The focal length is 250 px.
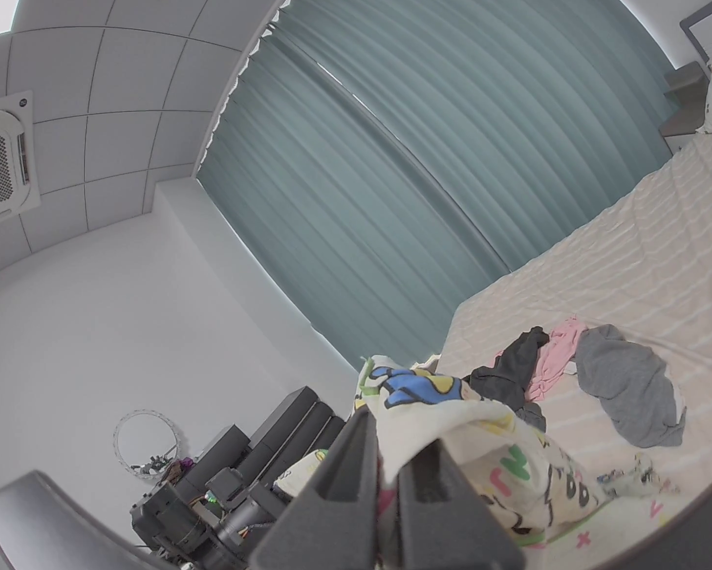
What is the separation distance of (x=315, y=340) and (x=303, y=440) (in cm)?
88.3

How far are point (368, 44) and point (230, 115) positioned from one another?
1374mm

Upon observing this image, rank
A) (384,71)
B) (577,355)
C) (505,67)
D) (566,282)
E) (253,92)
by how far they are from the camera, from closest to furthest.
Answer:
(577,355) < (566,282) < (505,67) < (384,71) < (253,92)

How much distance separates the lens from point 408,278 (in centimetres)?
180.8

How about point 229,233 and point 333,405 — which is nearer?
point 333,405

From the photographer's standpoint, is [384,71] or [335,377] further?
[335,377]

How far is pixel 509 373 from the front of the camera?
54.3cm

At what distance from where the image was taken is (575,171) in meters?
1.01

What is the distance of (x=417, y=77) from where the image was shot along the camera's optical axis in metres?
1.18

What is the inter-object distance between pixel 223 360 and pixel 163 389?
0.56 meters

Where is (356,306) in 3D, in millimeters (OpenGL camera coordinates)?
(8, -182, -2117)

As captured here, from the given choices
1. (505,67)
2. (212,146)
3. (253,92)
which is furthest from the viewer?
(212,146)

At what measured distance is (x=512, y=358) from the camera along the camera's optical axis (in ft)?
1.90

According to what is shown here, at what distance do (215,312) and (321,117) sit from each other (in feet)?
6.18

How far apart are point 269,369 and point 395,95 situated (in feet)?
7.76

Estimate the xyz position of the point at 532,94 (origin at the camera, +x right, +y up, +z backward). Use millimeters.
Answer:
(941, 1032, -950)

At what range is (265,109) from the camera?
1.70 metres

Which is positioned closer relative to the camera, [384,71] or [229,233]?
[384,71]

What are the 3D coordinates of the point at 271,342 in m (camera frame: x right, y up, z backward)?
(-0.707, -0.485, -2.065)

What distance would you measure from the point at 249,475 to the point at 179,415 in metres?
0.71

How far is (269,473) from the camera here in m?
1.48

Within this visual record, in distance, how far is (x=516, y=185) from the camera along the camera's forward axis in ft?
3.95

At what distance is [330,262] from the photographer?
2.04m
